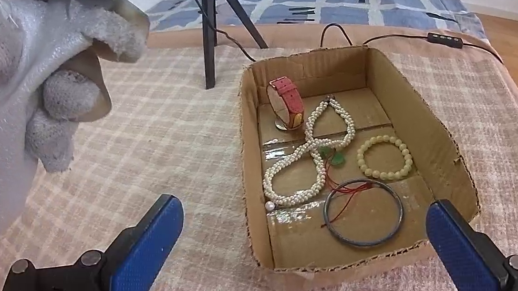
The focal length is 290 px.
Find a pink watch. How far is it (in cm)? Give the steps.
Pixel: (284, 97)
Edges: (277, 78), (296, 127)
Size in pixels = √((296 - 277)² + (127 - 78)²) = 53 px
Physical size ≈ 5.6 cm
Distance = focal length × physical size / size in pixels = 290 × 5.6 / 53 = 30.6 cm
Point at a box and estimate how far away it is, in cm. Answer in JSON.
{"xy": [295, 252], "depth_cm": 22.3}
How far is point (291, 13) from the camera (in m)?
0.66
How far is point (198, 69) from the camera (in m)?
0.47
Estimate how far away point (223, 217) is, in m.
0.26
